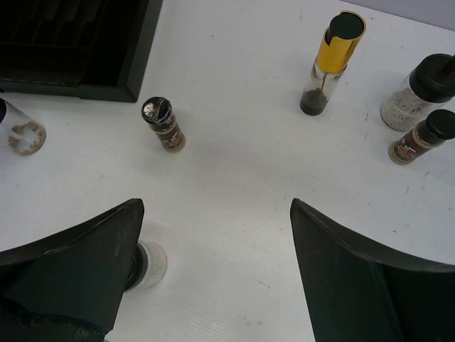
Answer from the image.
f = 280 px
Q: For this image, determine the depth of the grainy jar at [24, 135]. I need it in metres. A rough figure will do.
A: Relative to the camera, the grainy jar at [24, 135] sits at a depth of 0.45 metres.
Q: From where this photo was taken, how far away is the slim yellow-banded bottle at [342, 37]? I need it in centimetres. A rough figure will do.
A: The camera is separated from the slim yellow-banded bottle at [342, 37] by 31 centimetres.
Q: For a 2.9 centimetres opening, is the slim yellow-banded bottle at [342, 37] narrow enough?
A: no
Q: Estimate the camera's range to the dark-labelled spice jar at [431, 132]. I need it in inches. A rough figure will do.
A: The dark-labelled spice jar at [431, 132] sits 14 inches from the camera.
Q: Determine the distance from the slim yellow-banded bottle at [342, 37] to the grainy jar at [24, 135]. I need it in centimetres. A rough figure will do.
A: The direct distance between the slim yellow-banded bottle at [342, 37] and the grainy jar at [24, 135] works out to 49 centimetres.
